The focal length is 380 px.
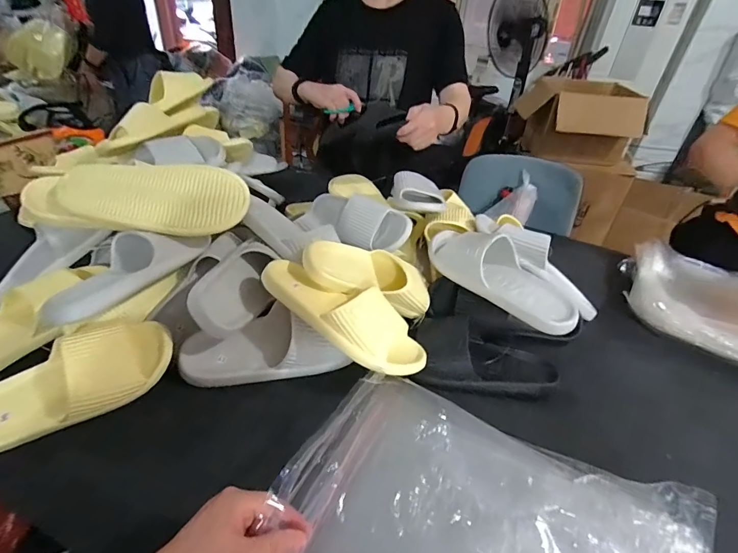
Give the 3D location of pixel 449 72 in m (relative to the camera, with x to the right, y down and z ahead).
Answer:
(0.220, -0.555, 1.041)

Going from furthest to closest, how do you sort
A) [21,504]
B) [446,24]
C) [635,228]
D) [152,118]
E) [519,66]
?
1. [519,66]
2. [635,228]
3. [446,24]
4. [152,118]
5. [21,504]

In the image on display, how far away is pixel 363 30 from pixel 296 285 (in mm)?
816

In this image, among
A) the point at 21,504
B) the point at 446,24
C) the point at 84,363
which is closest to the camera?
the point at 84,363

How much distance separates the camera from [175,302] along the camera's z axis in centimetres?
59.9

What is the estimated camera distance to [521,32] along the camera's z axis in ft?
7.248

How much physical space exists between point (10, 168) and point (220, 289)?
2.583ft

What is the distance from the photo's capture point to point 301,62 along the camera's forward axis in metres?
1.061

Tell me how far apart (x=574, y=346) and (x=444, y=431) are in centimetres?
36.1

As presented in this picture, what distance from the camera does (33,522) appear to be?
1.783ft

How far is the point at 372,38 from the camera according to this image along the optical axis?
40.24 inches

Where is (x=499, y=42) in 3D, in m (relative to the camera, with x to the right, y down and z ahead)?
(0.799, -1.438, 2.346)

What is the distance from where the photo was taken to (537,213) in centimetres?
155.1

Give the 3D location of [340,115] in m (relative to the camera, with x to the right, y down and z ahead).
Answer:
(-0.071, -0.403, 0.957)

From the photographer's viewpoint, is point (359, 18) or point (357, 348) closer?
point (357, 348)

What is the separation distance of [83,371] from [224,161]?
0.488m

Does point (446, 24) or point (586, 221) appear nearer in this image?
point (446, 24)

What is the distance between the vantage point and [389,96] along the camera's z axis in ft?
3.379

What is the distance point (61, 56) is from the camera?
1738mm

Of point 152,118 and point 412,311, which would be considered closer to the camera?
point 412,311

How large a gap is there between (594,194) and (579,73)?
2.655ft

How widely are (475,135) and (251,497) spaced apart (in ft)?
6.895

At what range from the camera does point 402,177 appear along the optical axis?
79.7 cm
